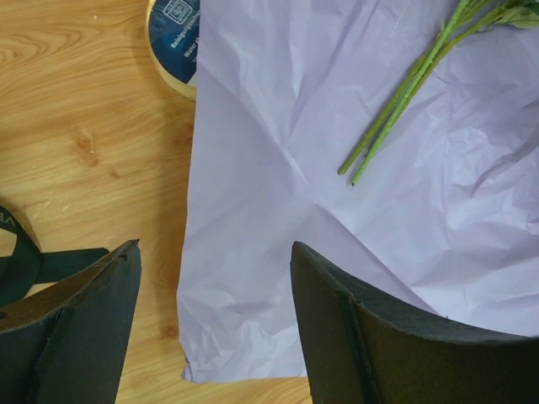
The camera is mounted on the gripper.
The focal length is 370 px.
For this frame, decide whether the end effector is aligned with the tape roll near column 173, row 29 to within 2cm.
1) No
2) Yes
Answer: 1
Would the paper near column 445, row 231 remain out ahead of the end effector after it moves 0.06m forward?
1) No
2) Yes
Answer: 2
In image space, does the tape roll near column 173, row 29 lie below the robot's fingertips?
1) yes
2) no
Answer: 2
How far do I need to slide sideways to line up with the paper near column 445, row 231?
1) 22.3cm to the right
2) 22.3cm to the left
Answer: 1
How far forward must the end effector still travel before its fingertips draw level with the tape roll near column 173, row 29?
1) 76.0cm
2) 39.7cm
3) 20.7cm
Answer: 3
